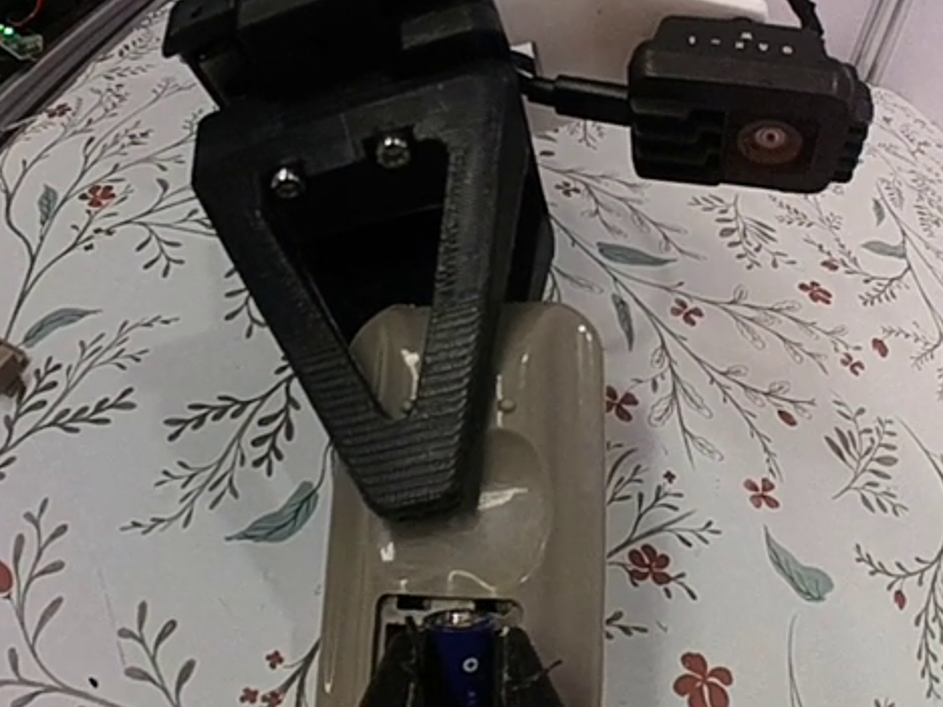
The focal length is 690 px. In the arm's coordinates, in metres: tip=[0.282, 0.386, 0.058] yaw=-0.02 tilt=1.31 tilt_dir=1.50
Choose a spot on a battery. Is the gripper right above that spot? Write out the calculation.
Battery: pixel (460, 635)
Spot straight below the gripper: (457, 654)
Offset right in the image ≈ -0.001 m
Offset up in the image ≈ 0.000 m
Image right, in the arm's axes = (cos(yaw), sin(yaw)) = (cos(-0.02), sin(-0.02)) = (1.000, -0.020)
Image up, in the arm's axes = (-sin(yaw), cos(yaw)) = (0.020, 1.000)
Move = offset right × image right + offset up × image up = -0.001 × (1.000, -0.020) + 0.000 × (0.020, 1.000) = (-0.001, 0.000) m
New position = tip + move = (0.282, 0.386) + (-0.001, 0.000) = (0.281, 0.386) m
Length of the move = √((-0.001)² + 0.000²) = 0.001 m
Lined up (within 0.02 m)? 0.001 < 0.02, so yes
